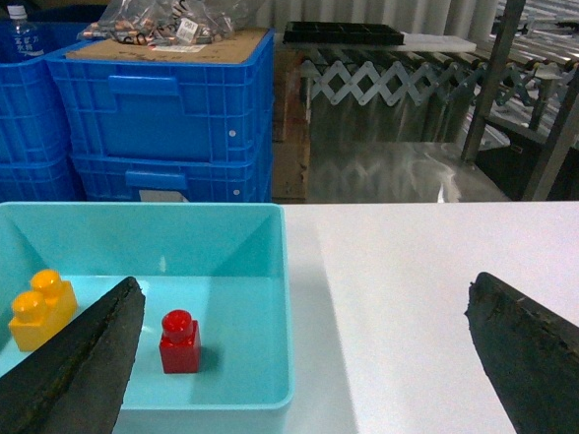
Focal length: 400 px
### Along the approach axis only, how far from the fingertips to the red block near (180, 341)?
Estimated 16.1 cm.

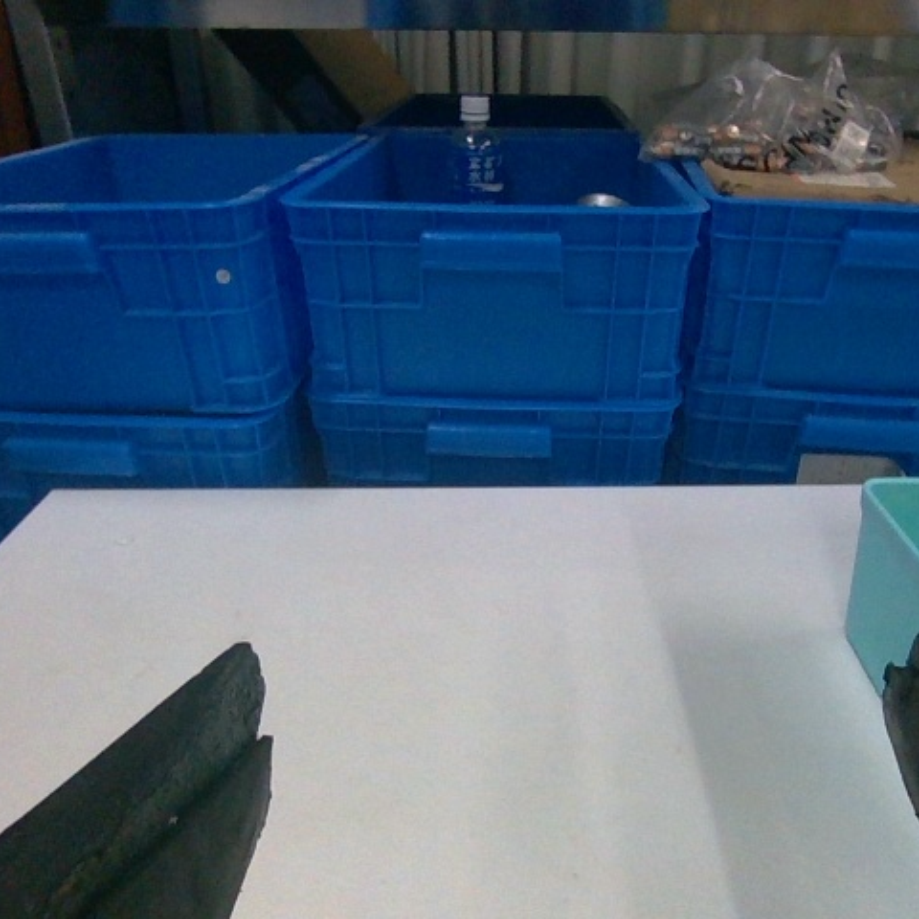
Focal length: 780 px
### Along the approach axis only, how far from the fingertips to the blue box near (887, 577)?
Estimated 24.3 cm.

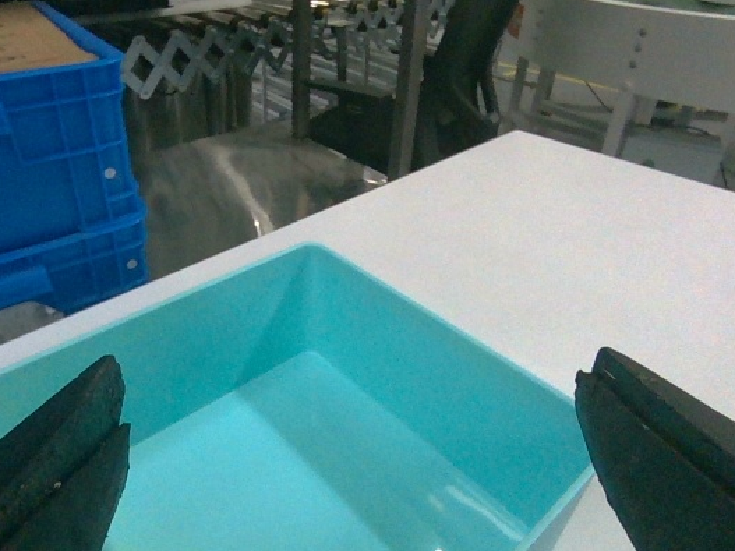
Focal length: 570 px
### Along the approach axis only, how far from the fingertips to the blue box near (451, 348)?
Estimated 18.2 cm.

